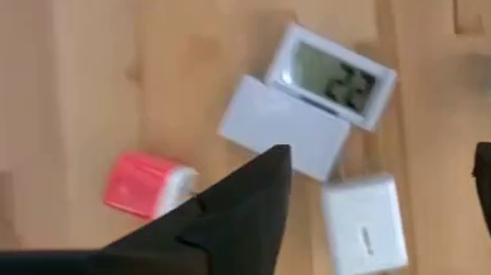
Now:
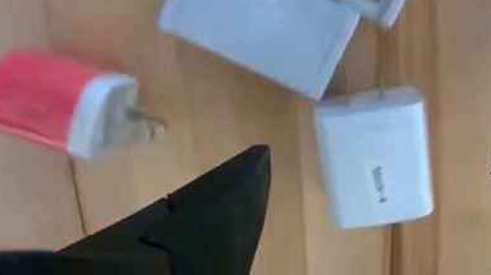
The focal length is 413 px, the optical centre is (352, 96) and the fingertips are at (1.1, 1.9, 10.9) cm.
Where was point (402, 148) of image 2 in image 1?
[381, 212]
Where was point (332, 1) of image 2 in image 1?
[333, 116]
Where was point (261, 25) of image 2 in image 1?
[285, 131]
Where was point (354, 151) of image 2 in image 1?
[348, 215]
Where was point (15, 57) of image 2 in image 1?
[125, 156]
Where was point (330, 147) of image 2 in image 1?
[331, 214]
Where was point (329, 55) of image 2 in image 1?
[330, 150]
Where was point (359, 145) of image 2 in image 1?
[351, 211]
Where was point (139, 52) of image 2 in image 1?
[201, 151]
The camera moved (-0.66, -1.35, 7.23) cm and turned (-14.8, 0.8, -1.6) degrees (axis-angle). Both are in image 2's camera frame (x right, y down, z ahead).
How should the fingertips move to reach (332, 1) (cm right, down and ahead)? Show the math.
Match in image 1: (333, 116)
Lens distortion: small
With the camera's turn undone = (333, 116) rotated by (14.8, -0.8, 1.6) degrees = (328, 7)
Disparity in y = 7 - 1 = 6 px, too small to triangulate
Estimated depth ≈ 14.4 cm
Right of the camera = (x - centre x) * depth / focal length = (332 - 352) * 14.4 / 413 = -0.7 cm
Down from the camera = (y - centre y) * depth / focal length = (1 - 96) * 14.4 / 413 = -3.3 cm
Offset = (right, down, depth) - fingertips = (-0.7, -3.3, 14.4) - (1.1, 1.9, 10.9) = (-1.8, -5.2, 3.5) cm
If I closed now, would that point be between the fingertips? no
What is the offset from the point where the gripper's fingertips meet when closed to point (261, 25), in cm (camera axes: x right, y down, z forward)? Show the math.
Match in image 1: (285, 131)
Lens distortion: small
With the camera's turn undone = (285, 131) rotated by (14.8, -0.8, 1.6) degrees = (279, 21)
Disparity in x = 279 - 261 = 18 px
Pixels from centre = 279 - 352 = -73 px
Depth = (focal length * move right - pixels from centre * move ahead) / disparity = (413 * (-0.66) - (-73) * 7.23) / 18 = (-272.58 - (-527.79)) / 18 = 255.21 / 18 = 14.2 cm
Right of the camera = (x - centre x) * depth / focal length = (261 - 352) * 14.2 / 413 = -3.1 cm
Down from the camera = (y - centre y) * depth / focal length = (25 - 96) * 14.2 / 413 = -2.4 cm
Offset = (right, down, depth) - fingertips = (-3.1, -2.4, 14.2) - (1.1, 1.9, 10.9) = (-4.2, -4.3, 3.3) cm
If I closed now, would that point be between the fingertips? no
